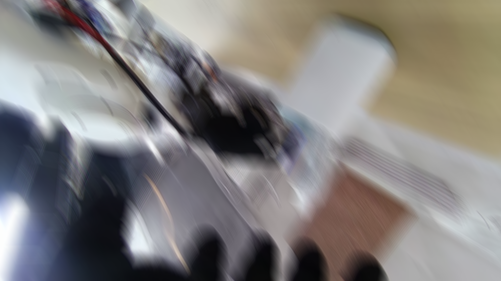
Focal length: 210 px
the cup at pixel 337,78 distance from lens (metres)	0.233
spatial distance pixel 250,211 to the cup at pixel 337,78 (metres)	0.563
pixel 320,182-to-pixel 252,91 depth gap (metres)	0.631
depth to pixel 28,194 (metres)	3.350
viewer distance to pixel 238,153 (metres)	0.348
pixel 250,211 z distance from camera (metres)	0.709
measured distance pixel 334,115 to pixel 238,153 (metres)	0.167
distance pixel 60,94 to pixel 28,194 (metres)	4.579
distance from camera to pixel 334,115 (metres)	0.228
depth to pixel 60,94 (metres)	0.234
